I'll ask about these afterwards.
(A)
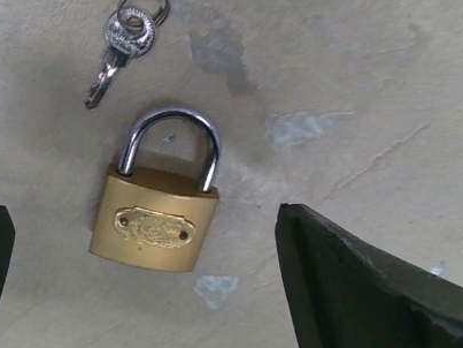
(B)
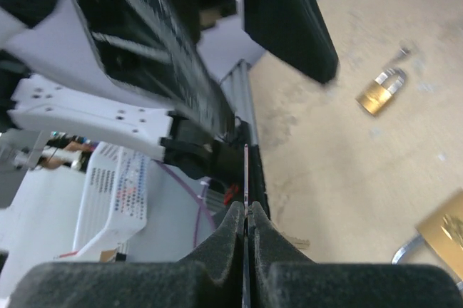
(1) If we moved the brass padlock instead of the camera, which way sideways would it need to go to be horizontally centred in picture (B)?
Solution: Left.
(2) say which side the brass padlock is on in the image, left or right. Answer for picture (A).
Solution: Left.
